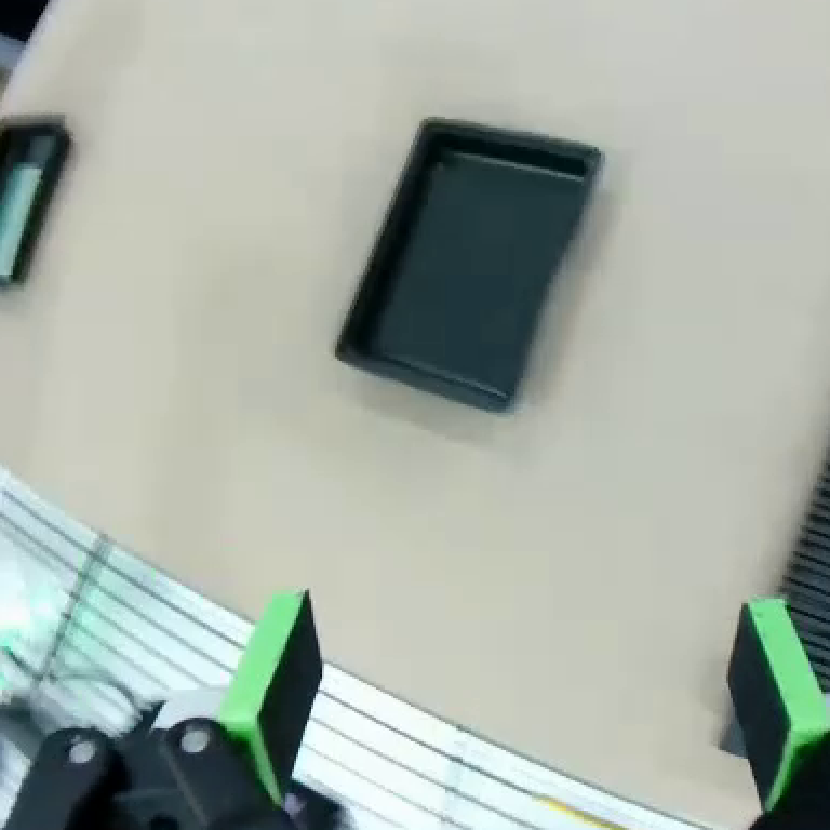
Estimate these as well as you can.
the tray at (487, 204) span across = 12.3 cm
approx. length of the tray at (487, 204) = 18.9 cm
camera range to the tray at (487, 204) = 54.2 cm
